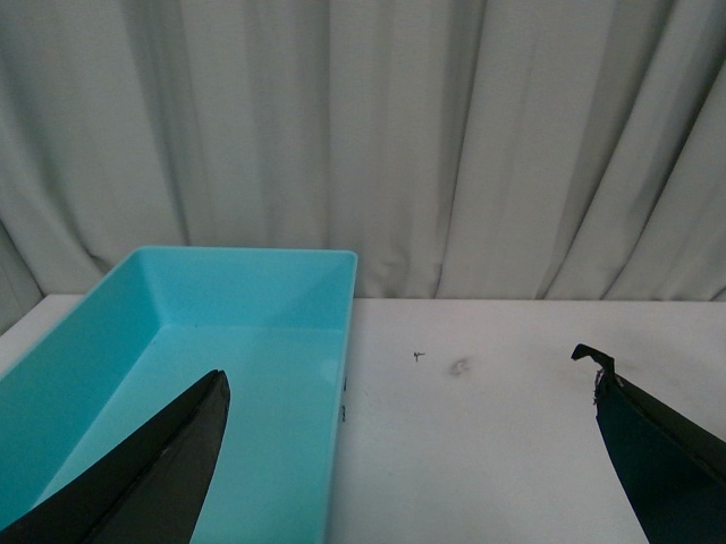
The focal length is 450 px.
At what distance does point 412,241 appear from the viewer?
20.84 inches

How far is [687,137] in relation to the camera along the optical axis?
0.461m

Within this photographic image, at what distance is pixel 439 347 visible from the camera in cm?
51.0

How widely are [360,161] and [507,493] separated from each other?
333 mm

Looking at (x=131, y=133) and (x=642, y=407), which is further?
(x=131, y=133)

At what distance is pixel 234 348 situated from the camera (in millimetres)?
500

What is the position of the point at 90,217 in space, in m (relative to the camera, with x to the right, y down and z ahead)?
(-0.313, -0.071, 0.517)

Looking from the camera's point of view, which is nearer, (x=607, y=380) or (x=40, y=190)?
(x=607, y=380)

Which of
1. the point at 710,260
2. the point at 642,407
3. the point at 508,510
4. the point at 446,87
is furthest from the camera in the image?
the point at 710,260

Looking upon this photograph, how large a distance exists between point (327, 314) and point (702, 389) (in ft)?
1.319

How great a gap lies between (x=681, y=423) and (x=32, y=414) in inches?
16.26

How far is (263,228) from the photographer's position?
0.519 meters

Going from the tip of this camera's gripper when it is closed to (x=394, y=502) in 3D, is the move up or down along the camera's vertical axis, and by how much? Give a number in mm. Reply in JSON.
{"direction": "down", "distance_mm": 153}

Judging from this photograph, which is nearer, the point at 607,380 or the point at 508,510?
the point at 607,380

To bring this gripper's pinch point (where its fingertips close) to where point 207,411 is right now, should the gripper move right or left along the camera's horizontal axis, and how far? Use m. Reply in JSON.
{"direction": "left", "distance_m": 0.039}

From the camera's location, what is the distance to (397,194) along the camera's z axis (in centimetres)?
49.0

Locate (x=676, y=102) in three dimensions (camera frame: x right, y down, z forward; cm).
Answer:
(31.0, -17.4, 44.3)

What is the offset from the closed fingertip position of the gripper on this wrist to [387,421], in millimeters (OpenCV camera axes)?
(14, 111, 317)

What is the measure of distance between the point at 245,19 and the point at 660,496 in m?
0.441

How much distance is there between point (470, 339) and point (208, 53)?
399mm

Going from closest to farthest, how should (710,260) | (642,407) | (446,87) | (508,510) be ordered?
(642,407)
(508,510)
(446,87)
(710,260)

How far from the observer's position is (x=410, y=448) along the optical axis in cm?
39.4

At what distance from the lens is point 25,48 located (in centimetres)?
41.7

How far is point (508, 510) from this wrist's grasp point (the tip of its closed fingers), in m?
0.310

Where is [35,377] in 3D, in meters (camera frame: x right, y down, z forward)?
(-0.252, 0.077, 0.346)

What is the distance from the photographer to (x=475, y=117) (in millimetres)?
440

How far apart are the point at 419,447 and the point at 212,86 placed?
0.382 meters
